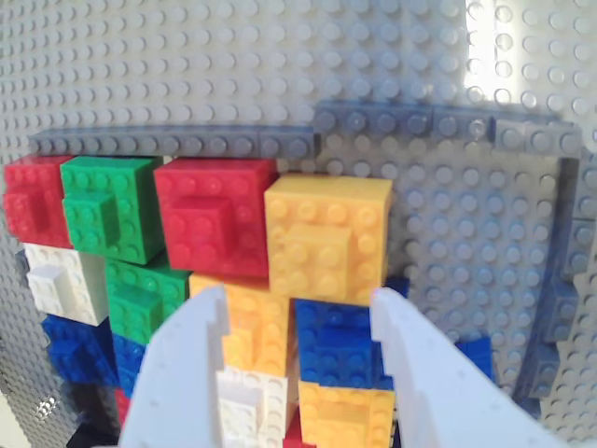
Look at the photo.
Wider than 5.7 centimeters? I mean the orange Lego brick at (326, 221). (Y/N) N
How far away does the orange Lego brick at (326, 221) sit from the point where this was shot? I need it in cm. Close to 13.8 centimeters.
